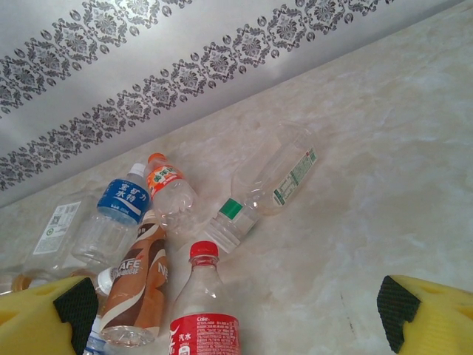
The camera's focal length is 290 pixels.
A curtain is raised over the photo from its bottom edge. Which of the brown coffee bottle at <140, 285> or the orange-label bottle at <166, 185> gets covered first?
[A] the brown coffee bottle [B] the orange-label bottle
[A] the brown coffee bottle
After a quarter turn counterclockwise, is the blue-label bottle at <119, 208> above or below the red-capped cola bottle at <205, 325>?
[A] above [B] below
[B] below
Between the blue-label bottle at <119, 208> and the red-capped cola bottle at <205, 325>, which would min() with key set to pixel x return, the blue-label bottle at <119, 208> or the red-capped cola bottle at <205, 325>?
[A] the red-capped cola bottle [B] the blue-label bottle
[B] the blue-label bottle
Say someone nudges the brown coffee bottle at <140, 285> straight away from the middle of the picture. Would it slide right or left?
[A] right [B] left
[B] left
